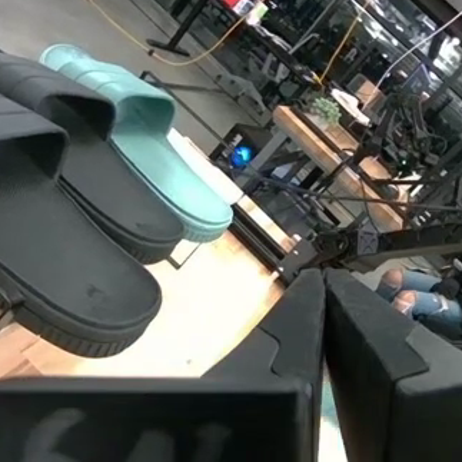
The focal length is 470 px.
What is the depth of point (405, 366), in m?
0.06
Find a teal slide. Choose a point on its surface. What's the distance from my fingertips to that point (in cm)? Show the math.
Where the fingertips would meet: pixel (326, 290), depth ≈ 11.0 cm
Teal slide: pixel (145, 105), depth ≈ 44.5 cm
Ahead = object depth − fingertip depth = 44.5 − 11.0 = 33.5 cm
Right of the fingertips ≈ -14.3 cm
Down from the fingertips ≈ -11.9 cm
Distance = √(ahead² + right² + down²) = √(33.5² + (-14.3)² + (-11.9)²) = 38.3 cm
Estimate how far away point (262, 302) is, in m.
0.75
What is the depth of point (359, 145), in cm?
239.3
